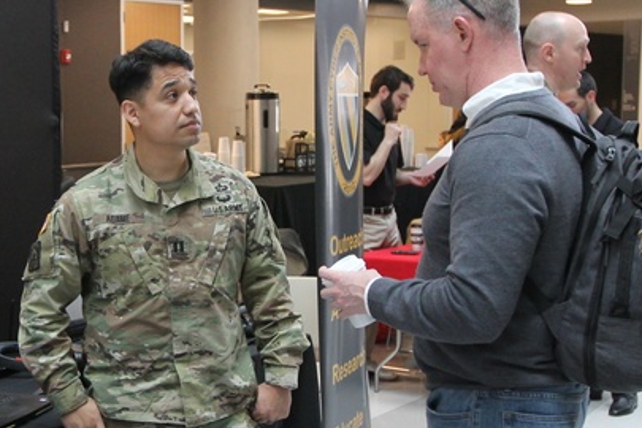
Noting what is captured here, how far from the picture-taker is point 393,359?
22.5ft

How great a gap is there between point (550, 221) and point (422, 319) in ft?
0.90

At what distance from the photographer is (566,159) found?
1.98 meters

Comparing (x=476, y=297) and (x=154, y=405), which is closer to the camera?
(x=476, y=297)

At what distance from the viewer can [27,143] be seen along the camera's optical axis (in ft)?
12.0

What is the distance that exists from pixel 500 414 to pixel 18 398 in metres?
1.28

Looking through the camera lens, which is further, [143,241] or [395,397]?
[395,397]

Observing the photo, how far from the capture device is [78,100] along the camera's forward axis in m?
10.8

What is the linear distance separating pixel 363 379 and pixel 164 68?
7.32 feet

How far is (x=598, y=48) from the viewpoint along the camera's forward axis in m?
17.7

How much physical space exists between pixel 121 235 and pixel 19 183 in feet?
4.26

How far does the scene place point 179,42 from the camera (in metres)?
13.1

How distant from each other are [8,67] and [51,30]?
27 centimetres

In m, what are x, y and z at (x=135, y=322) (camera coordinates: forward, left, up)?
(2.49, 0.43, -0.25)

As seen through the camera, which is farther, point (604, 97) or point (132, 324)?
point (604, 97)

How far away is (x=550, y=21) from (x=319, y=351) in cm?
151

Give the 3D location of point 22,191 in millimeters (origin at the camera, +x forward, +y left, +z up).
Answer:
(3640, 1022, 81)

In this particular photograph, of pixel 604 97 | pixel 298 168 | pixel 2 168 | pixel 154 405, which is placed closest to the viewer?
pixel 154 405

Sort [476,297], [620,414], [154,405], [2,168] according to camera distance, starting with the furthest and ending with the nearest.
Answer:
[620,414] > [2,168] > [154,405] > [476,297]

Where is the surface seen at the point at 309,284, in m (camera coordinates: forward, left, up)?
(4.30, 0.05, -0.28)

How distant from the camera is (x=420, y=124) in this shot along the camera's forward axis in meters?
18.5

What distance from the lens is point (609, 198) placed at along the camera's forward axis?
194 centimetres

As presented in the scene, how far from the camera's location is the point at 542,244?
197 centimetres
